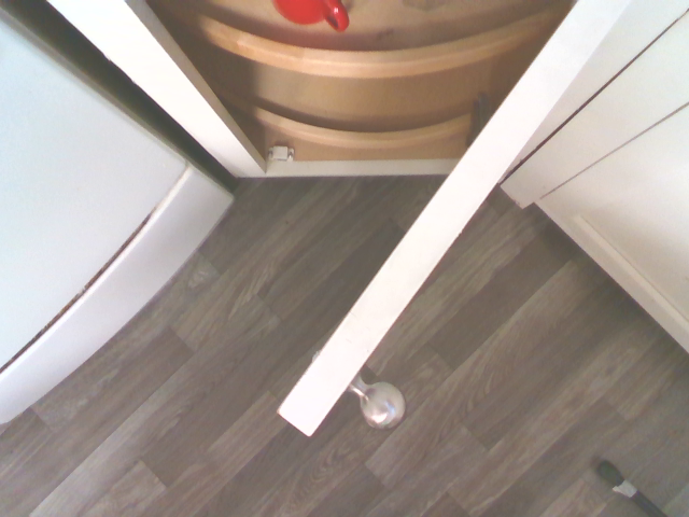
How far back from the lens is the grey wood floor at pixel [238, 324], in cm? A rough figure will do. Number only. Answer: 108
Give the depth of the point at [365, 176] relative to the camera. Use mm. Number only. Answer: 1097
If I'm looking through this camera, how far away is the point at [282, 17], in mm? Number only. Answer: 655
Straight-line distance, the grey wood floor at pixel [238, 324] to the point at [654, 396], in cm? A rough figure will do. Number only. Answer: 69
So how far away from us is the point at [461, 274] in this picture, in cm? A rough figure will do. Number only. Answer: 108
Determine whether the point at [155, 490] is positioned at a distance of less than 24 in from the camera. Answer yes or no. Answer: no
